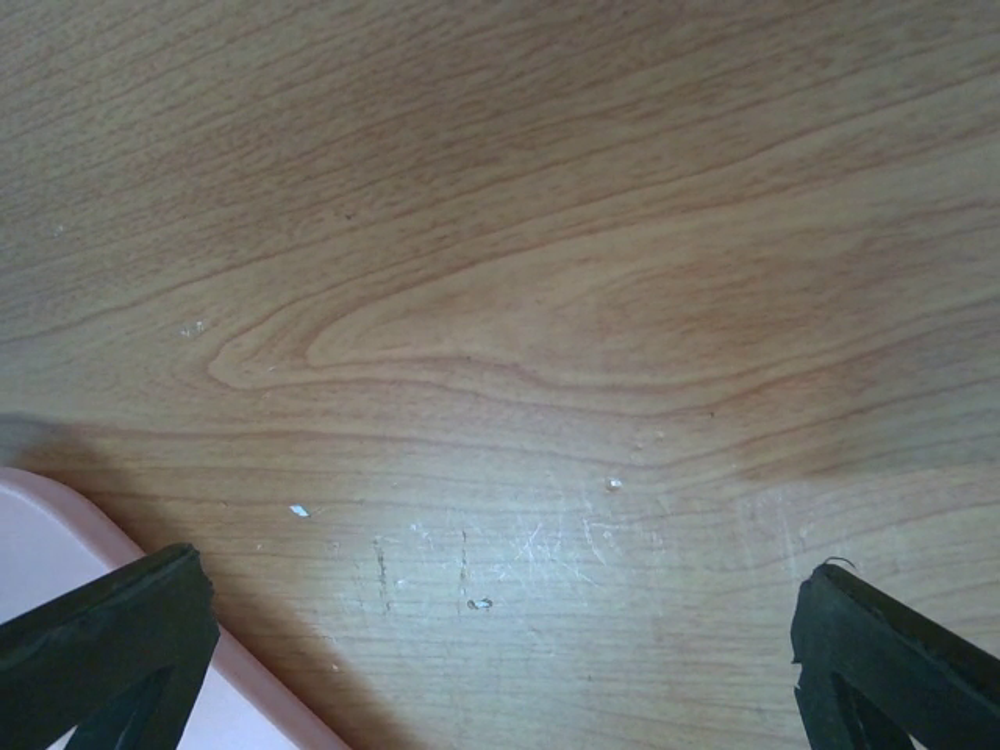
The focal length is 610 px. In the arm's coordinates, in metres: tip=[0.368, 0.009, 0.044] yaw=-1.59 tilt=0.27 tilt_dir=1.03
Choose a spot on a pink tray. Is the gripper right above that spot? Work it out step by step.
Pink tray: pixel (60, 542)
Where the gripper would land: (547, 489)
Gap right in the picture ≈ -0.116 m
Gap up in the picture ≈ -0.021 m
Picture right, in the arm's axes = (cos(yaw), sin(yaw)) = (cos(-1.59), sin(-1.59)) = (-0.019, -1.000)
Picture up, in the arm's axes = (-sin(yaw), cos(yaw)) = (1.000, -0.019)
Move = gap right * picture right + gap up * picture up = -0.116 * (-0.019, -1.000) + (-0.021) * (1.000, -0.019) = (-0.019, 0.116) m
Target = tip + move = (0.368, 0.009) + (-0.019, 0.116) = (0.349, 0.125) m
Length of the move = sqrt((-0.019)^2 + 0.116^2) = 0.118 m
Lined up (within 0.02 m)? 0.118 >= 0.02, so no
